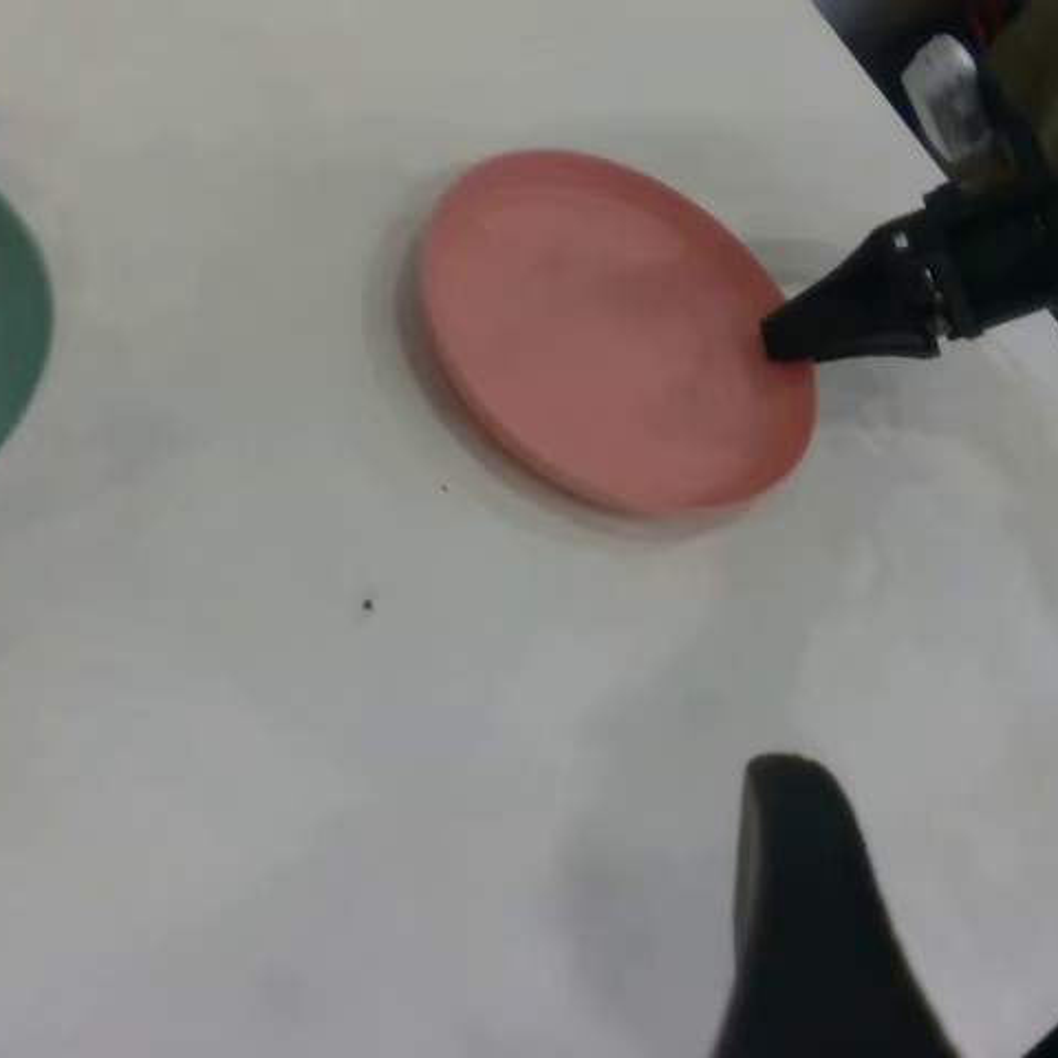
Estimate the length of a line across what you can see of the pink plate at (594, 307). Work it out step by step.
Real size ≈ 18.5 cm
Edge pixels: (458, 182), (763, 488)
Apparent size = √((763 - 458)² + (488 - 182)²) = 432 px
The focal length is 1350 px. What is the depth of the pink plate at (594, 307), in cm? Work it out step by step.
Depth = focal length · real size / apparent size = 1350 · 18.5 / 432 = 57.8 cm
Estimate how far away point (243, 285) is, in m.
0.525
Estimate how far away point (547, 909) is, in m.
0.435
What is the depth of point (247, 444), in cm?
47.4
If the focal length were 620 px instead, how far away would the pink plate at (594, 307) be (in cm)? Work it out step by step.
Depth = focal length · real size / apparent size = 620 · 18.5 / 432 = 26.6 cm
